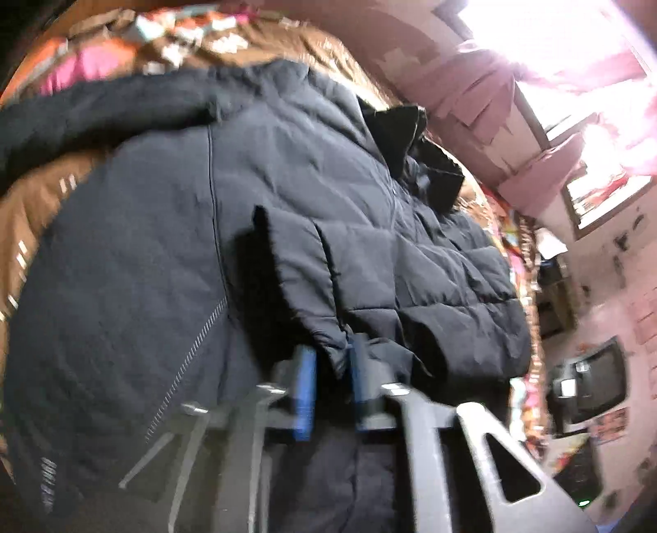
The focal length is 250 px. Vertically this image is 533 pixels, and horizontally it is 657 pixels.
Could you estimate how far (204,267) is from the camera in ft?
0.403

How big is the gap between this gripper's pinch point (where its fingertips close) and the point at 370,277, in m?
0.050

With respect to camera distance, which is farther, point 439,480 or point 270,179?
point 270,179

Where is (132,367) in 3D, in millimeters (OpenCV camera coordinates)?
(-88, 40, 81)

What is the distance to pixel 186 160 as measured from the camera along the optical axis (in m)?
0.133

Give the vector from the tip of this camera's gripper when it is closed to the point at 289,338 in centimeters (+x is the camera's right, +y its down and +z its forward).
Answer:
(-2.2, -0.1, 0.5)

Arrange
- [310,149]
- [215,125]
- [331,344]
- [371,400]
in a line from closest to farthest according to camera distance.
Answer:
[371,400], [331,344], [215,125], [310,149]

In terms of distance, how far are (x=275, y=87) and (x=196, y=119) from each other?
0.135m

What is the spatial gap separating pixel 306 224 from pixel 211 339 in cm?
8.3

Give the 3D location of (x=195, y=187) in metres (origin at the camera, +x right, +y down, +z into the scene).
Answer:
(-0.083, -0.056, 0.134)

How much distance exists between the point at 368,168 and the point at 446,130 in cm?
92.5

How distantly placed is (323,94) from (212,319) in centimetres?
31.5

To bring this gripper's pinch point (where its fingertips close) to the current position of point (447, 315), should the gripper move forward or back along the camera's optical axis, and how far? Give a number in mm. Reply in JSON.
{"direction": "forward", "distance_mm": 33}

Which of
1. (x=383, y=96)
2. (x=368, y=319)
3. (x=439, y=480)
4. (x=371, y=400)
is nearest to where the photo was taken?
(x=439, y=480)

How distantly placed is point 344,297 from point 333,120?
24.4 centimetres

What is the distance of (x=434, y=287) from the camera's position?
0.174 metres

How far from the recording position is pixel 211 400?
0.098 meters

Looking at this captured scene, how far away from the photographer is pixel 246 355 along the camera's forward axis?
0.388 ft

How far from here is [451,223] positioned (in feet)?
1.365

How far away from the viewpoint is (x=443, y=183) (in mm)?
421

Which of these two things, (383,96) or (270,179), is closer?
(270,179)

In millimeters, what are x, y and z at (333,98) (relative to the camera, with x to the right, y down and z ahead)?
(6, -244, 284)

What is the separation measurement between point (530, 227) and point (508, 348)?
1.365m

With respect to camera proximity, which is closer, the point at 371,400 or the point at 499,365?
the point at 371,400

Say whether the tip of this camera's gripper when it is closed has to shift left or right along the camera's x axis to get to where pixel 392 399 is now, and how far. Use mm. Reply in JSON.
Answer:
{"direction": "right", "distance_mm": 20}

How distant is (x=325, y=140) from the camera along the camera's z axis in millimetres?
249

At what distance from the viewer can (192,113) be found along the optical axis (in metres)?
0.147
